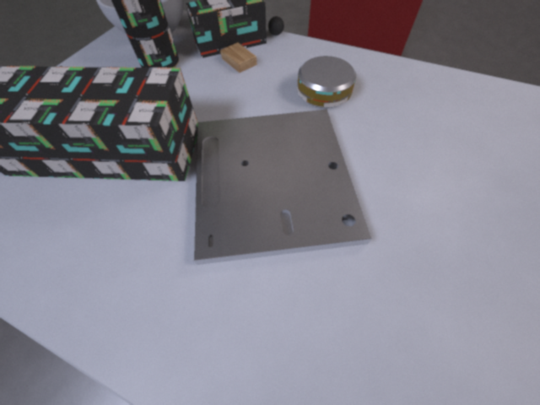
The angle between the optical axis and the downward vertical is 32°.
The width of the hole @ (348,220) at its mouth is 0.6 in.
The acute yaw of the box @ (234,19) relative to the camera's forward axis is 71°.
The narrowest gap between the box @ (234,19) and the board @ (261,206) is 7.1 in.
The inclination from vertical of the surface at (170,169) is 0°.
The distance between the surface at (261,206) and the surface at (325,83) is 8.2 in.
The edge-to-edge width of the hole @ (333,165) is 0.5 in.
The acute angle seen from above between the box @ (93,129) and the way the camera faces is 85°.
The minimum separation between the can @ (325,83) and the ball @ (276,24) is 5.1 in.
